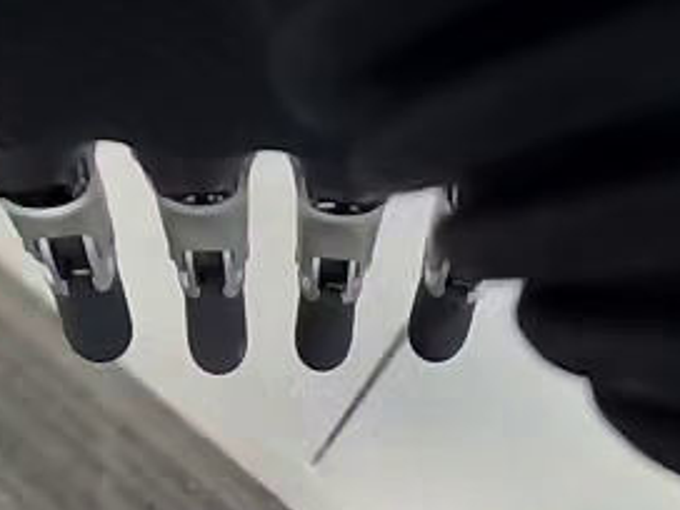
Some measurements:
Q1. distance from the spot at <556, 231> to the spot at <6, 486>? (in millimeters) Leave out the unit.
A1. 664

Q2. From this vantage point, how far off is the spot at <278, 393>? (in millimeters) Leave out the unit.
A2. 598

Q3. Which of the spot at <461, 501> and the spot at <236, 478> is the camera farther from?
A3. spot at <236, 478>

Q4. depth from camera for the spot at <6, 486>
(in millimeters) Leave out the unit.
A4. 627

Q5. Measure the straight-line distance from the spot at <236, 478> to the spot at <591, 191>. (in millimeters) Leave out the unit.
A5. 648

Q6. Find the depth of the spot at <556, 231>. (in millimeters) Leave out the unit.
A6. 66

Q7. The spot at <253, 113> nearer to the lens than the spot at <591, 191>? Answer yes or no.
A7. no

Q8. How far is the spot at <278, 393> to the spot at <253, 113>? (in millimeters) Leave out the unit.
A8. 532

